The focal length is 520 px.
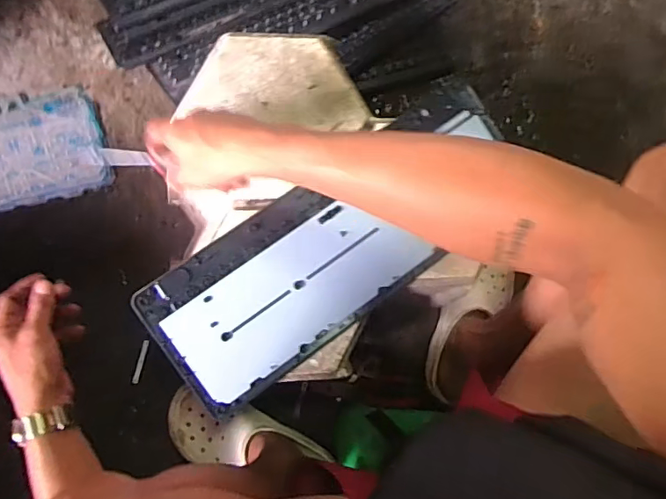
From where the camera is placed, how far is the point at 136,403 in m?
0.746

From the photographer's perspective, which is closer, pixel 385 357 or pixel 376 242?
pixel 376 242

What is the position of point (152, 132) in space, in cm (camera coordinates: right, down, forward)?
(-16.4, -10.7, 46.5)

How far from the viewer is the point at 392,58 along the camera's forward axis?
83.4 cm

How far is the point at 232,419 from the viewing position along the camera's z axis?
2.320 feet

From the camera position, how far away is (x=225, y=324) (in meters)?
0.539

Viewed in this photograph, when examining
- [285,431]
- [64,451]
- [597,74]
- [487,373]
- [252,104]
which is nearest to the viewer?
[64,451]

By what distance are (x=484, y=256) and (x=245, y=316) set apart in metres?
0.275

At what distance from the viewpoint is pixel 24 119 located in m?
0.709

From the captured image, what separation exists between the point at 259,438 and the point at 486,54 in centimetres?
70.8

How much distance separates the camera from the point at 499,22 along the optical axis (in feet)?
2.948

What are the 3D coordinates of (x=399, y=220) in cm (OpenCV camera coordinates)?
(4.9, -2.2, 39.0)

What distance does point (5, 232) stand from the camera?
708mm

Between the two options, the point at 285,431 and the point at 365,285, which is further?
the point at 285,431

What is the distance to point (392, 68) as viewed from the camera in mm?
840

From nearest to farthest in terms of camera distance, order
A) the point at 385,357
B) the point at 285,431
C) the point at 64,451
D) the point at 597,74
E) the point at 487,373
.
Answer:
the point at 64,451 → the point at 487,373 → the point at 285,431 → the point at 385,357 → the point at 597,74

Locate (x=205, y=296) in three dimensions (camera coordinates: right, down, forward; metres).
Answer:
(-0.133, 0.049, 0.533)

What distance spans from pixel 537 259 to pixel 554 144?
2.096 ft

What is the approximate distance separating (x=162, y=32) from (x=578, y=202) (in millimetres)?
611

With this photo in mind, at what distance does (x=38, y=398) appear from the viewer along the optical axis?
47.9 centimetres

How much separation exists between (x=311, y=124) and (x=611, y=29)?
641 millimetres

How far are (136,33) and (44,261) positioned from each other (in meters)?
0.345

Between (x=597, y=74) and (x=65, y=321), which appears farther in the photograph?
(x=597, y=74)
